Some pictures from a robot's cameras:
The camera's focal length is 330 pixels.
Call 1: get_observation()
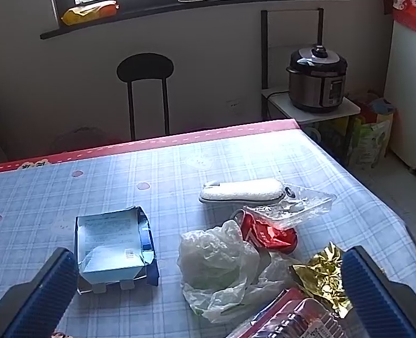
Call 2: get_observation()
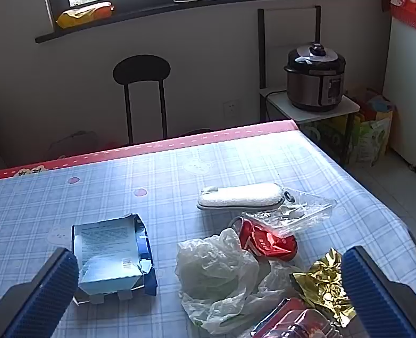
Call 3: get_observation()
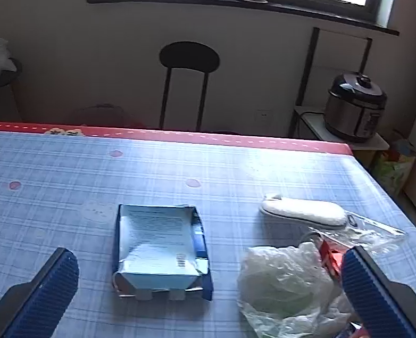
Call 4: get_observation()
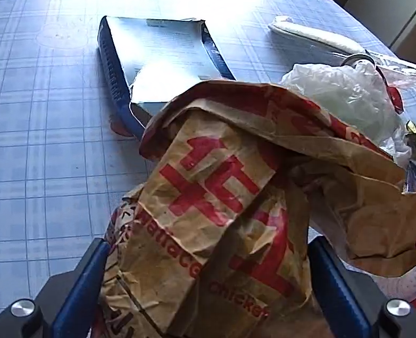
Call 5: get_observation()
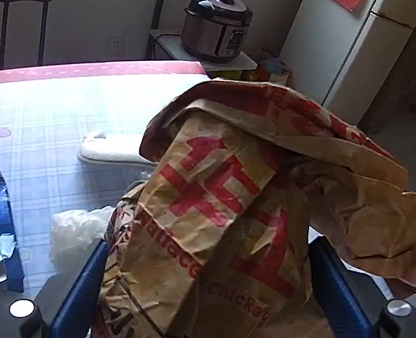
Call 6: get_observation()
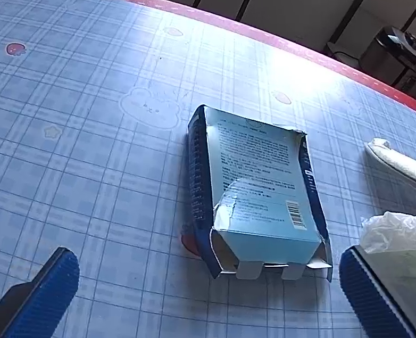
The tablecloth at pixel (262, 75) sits 45.4 centimetres from the camera.
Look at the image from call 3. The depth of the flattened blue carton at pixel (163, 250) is 46.4 centimetres.
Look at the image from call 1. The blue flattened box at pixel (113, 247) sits 52.7 centimetres from the camera.
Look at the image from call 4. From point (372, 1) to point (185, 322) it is 200.5 centimetres.
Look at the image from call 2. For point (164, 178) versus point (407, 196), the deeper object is point (407, 196).
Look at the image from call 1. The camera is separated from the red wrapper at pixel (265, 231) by 48.8 centimetres.
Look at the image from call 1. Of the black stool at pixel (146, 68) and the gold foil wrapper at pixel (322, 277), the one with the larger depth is the black stool.
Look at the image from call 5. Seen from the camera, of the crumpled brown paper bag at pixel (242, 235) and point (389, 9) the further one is point (389, 9).
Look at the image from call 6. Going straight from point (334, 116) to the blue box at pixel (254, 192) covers 24.1 centimetres.
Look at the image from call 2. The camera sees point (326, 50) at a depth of 138.3 centimetres.
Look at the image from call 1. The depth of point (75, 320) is 44.0 centimetres.
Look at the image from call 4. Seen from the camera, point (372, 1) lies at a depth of 153.7 centimetres.
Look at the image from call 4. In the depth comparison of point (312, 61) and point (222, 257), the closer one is point (222, 257).
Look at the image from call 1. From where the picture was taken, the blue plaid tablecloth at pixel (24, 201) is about 67.3 centimetres away.
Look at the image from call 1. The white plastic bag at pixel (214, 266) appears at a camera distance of 44.8 centimetres.
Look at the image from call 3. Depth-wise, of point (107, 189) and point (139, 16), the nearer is point (107, 189).
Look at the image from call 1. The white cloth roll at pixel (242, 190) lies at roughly 58.9 centimetres from the camera.
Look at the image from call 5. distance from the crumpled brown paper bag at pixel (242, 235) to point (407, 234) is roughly 8.6 centimetres
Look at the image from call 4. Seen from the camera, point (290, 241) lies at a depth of 9.7 centimetres.
